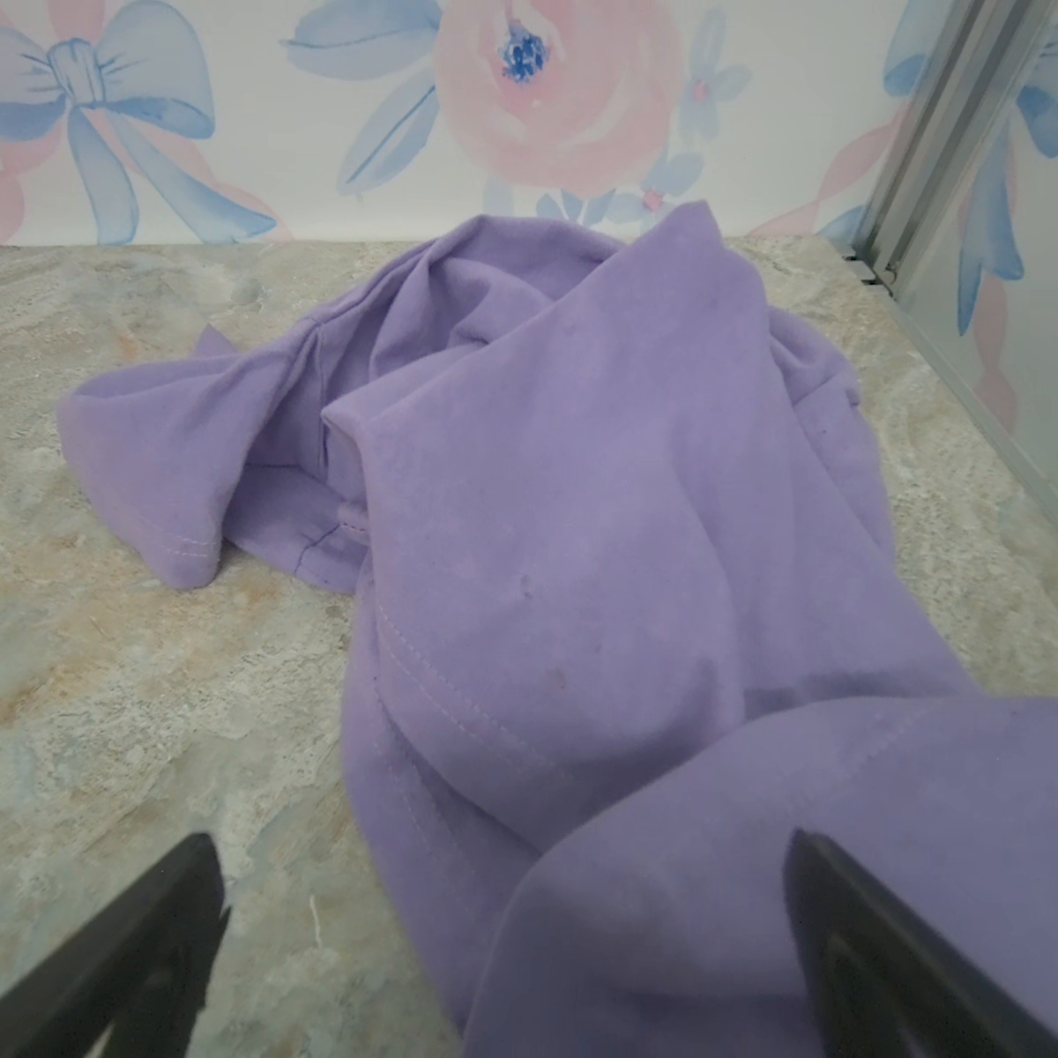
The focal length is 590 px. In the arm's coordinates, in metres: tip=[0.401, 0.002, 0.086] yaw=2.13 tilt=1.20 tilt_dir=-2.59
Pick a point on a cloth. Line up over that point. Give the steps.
Cloth: pixel (547, 443)
Where the gripper would land: (495, 917)
Gap right in the image ≈ 0.014 m
Gap up in the image ≈ 0.113 m
Image right, in the arm's axes = (cos(yaw), sin(yaw)) = (cos(2.13), sin(2.13)) = (-0.531, 0.848)
Image up, in the arm's axes = (-sin(yaw), cos(yaw)) = (-0.848, -0.531)
Move = gap right * image right + gap up * image up = 0.014 * (-0.531, 0.848) + 0.113 * (-0.848, -0.531) = (-0.103, -0.048) m
Goal = tip + move = (0.401, 0.002) + (-0.103, -0.048) = (0.298, -0.046) m
Length of the move = sqrt((-0.103)^2 + (-0.048)^2) = 0.114 m
Lined up before moving (within 0.02 m)? 0.114 >= 0.02, so no
